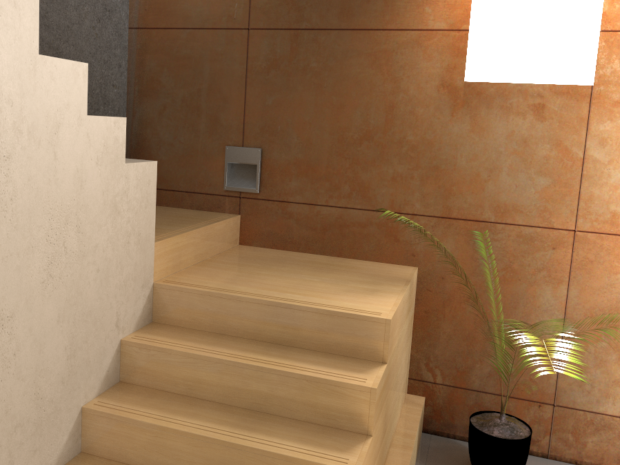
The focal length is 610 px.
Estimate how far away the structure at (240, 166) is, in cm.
362.4
